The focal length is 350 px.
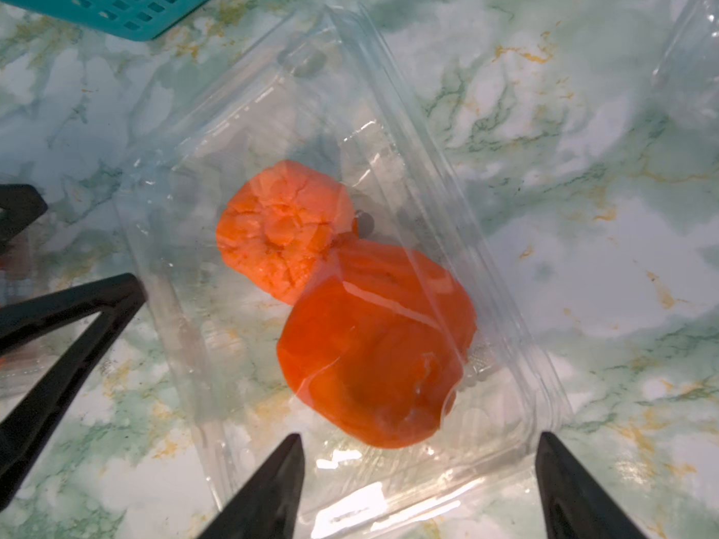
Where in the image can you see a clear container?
(423, 210)

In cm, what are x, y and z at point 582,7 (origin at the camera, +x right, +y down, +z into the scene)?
(11.0, -12.2, 15.2)

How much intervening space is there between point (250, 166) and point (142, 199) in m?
0.086

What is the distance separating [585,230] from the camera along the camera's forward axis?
0.150 meters

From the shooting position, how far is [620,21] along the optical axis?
0.477ft

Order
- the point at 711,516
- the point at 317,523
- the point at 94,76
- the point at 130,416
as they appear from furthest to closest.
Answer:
the point at 94,76
the point at 130,416
the point at 317,523
the point at 711,516

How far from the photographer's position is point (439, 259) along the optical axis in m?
0.176

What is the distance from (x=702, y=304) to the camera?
0.131 metres

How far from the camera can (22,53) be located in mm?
308

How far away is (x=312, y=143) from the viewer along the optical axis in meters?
0.207

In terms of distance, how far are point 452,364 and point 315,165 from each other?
0.438 feet

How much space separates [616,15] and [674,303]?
0.131 m

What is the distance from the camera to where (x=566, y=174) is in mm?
154

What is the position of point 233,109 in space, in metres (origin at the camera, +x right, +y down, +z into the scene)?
(-0.078, -0.096, 0.230)

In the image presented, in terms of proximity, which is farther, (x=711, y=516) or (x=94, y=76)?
(x=94, y=76)

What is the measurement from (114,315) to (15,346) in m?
0.028

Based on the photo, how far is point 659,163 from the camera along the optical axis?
0.138 meters

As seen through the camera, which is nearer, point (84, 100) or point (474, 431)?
point (474, 431)
